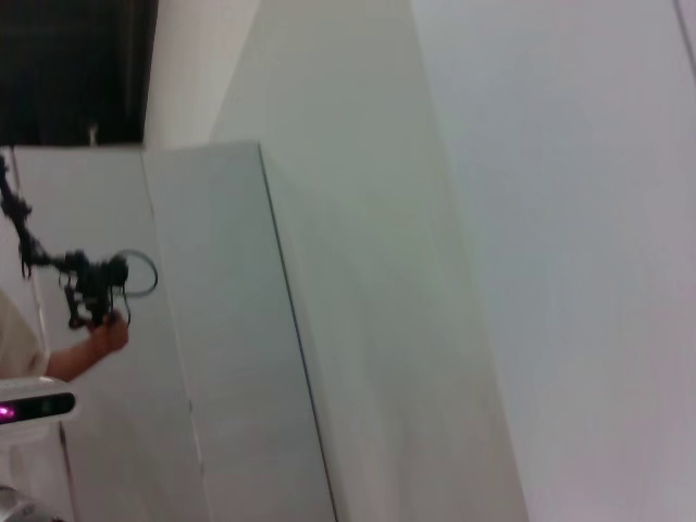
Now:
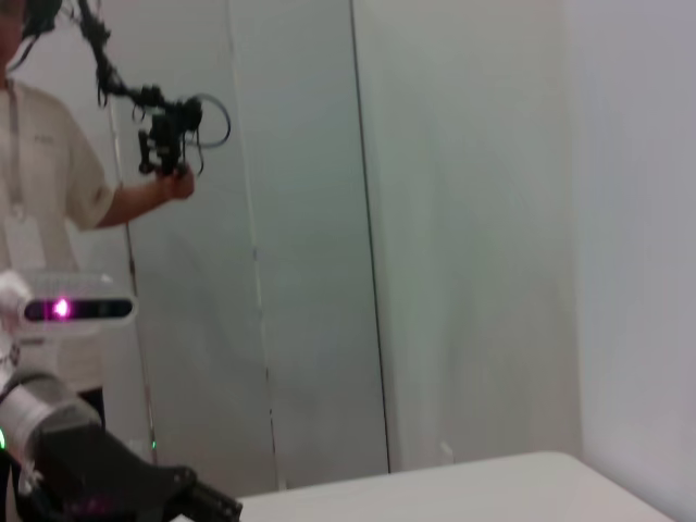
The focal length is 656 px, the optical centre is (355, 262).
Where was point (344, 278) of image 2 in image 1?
[285, 417]
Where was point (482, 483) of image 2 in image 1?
out of view
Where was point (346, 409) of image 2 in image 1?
out of view
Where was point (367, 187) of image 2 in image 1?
[297, 322]
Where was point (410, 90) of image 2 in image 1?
[326, 227]
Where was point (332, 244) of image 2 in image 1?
[269, 383]
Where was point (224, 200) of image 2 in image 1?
[156, 354]
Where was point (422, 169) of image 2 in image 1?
[347, 297]
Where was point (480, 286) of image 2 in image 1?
[416, 400]
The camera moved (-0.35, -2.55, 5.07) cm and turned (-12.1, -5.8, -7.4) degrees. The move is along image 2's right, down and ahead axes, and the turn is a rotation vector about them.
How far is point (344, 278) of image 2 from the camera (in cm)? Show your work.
Match in image 1: (285, 417)
Lens distortion: small
Corrected for the turn = (285, 417) rotated by (12.1, 5.8, 7.4) degrees = (343, 270)
Shift in y = 270 - 278 = -8 px, too small to triangulate
Depth ~ 185.2 cm
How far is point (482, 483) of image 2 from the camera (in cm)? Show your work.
Match in image 1: out of view, so can't triangulate
Depth ~ 76.1 cm
